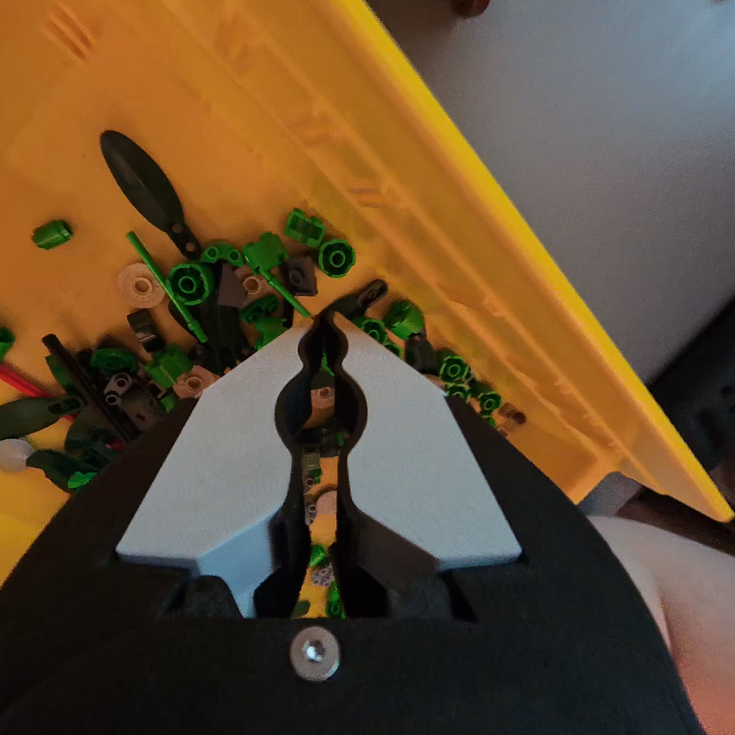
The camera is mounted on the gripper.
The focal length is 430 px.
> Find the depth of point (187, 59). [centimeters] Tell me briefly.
Looking through the camera, point (187, 59) is about 11.7cm away.
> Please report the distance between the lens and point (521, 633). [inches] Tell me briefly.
The depth of point (521, 633) is 2.3in.
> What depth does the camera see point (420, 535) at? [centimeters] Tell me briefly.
The range from the camera to point (420, 535) is 6.9cm.
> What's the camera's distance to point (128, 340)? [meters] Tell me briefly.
Along the camera's viewing axis, point (128, 340) is 0.163m out.
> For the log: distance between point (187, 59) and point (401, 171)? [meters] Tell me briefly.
Point (401, 171) lies at a distance from point (187, 59) of about 0.078m.
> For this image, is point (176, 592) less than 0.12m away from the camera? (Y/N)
Y
